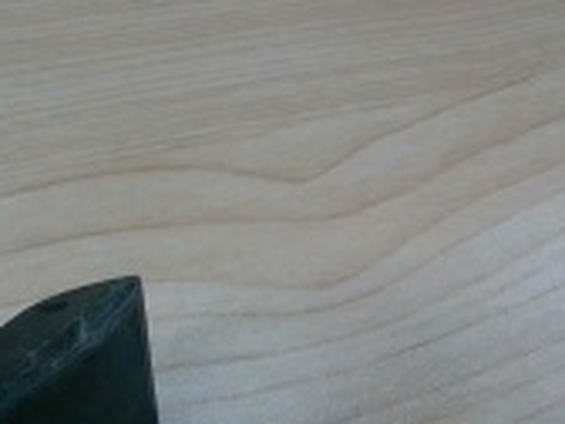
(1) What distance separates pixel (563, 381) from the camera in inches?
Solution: about 4 in
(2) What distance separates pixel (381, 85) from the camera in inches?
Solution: about 6 in
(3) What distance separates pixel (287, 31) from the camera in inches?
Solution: about 7 in
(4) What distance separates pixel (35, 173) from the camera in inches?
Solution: about 6 in
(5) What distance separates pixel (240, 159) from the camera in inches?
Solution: about 6 in
